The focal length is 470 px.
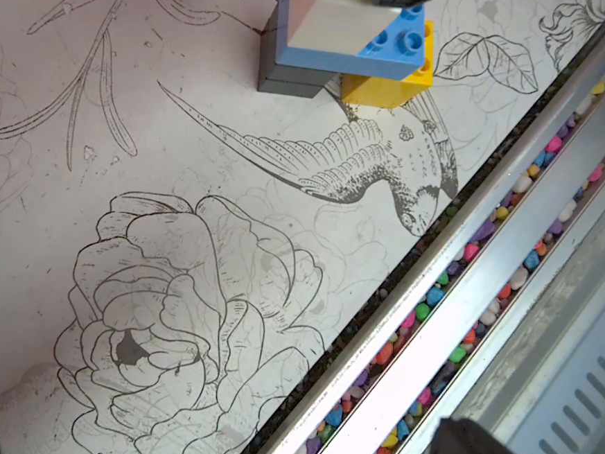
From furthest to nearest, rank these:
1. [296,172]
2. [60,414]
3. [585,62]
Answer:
[585,62]
[296,172]
[60,414]

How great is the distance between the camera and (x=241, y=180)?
245mm

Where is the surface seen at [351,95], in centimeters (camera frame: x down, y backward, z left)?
(-6.8, -25.7, -2.5)

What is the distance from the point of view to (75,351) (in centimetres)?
21.5

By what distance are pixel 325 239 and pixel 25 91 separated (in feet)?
0.564

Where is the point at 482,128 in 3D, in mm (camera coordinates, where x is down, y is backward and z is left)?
(-55, -290, -101)

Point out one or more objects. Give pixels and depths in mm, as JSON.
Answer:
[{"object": "giraffe", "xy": [337, 28], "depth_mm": 179}]

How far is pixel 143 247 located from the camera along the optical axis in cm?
22.7

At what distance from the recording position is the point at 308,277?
0.828 feet

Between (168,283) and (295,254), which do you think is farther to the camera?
(295,254)

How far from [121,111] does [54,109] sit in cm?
3.4

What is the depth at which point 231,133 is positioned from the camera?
0.801 ft

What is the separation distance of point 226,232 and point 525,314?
0.170 metres

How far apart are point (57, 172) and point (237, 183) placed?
0.301ft

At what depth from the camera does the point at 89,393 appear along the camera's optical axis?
216 mm

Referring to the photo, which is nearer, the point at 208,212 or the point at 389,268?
the point at 208,212

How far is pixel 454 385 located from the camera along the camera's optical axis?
0.887 ft

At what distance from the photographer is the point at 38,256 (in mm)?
212
